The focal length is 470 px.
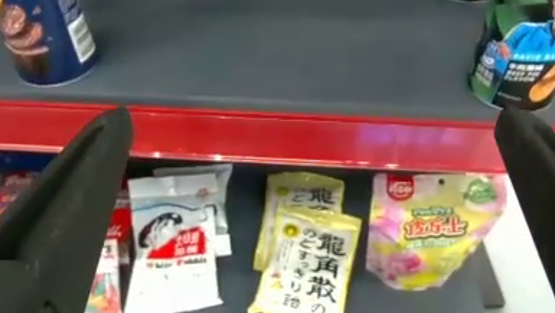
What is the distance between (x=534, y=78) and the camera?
1.109 ft

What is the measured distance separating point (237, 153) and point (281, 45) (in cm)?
11.6

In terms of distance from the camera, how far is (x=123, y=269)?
0.731 metres

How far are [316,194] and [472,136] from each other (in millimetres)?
462

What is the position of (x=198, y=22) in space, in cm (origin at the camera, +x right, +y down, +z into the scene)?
(-7.6, -13.0, 45.9)

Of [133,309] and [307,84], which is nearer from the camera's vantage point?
[307,84]

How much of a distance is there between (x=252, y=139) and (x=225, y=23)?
14.6cm

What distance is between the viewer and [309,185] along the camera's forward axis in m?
0.823

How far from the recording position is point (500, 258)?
136.9 centimetres

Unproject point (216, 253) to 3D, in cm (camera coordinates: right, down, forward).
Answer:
(-9.2, 14.8, 74.2)

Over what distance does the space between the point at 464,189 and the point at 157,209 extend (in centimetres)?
45.3

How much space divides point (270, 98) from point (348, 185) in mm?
499

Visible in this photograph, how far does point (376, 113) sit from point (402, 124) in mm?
21

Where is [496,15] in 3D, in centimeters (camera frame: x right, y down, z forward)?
(15.4, -9.9, 33.2)

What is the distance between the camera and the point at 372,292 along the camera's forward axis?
0.726m

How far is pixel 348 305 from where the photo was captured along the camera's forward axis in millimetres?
709

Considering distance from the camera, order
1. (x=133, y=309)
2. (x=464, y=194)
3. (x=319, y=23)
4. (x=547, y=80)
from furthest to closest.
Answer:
(x=133, y=309) → (x=464, y=194) → (x=319, y=23) → (x=547, y=80)

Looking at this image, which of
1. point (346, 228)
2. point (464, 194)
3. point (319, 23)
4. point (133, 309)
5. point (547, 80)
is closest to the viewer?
point (547, 80)

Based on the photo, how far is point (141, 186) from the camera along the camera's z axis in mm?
779

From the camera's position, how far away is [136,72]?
1.302 ft

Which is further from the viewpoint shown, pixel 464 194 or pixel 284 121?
pixel 464 194

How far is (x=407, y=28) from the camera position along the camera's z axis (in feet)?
1.470

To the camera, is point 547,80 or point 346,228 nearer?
point 547,80
